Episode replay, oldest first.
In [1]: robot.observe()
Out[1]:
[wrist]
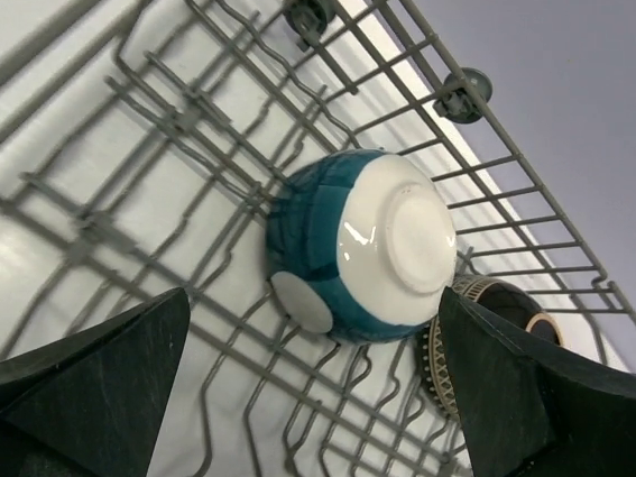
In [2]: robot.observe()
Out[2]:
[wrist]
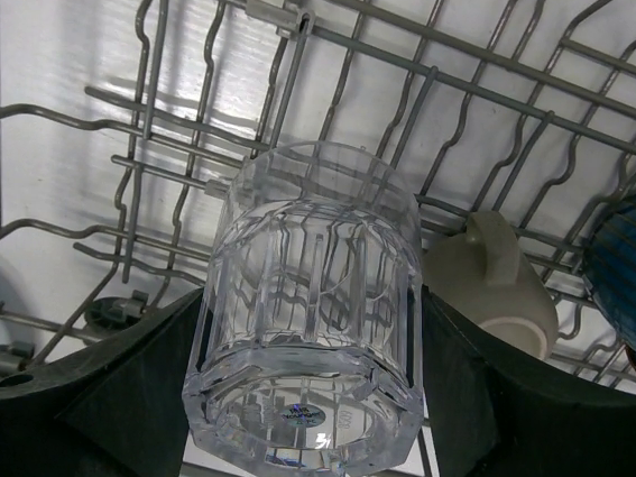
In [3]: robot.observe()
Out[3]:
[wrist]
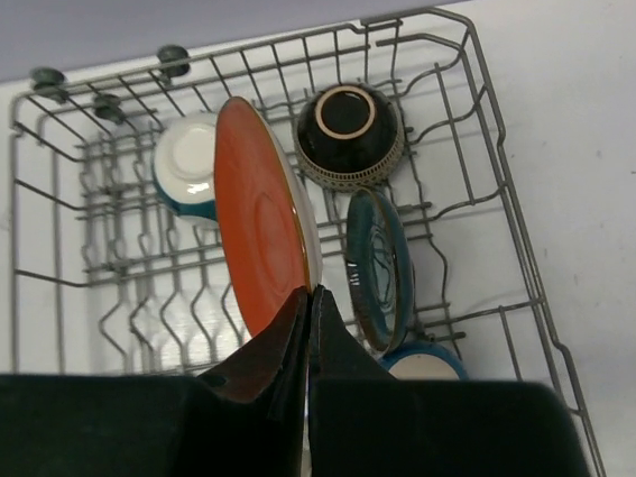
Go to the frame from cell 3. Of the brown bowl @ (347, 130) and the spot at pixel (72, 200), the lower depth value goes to the brown bowl @ (347, 130).
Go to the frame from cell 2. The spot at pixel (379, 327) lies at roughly 4.5 inches from the camera.
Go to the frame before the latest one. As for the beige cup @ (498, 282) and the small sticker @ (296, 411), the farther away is the beige cup.
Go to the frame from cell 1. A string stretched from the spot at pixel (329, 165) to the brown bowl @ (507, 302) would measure 6.3 inches.
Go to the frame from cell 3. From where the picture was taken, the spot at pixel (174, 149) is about 16.0 inches away.
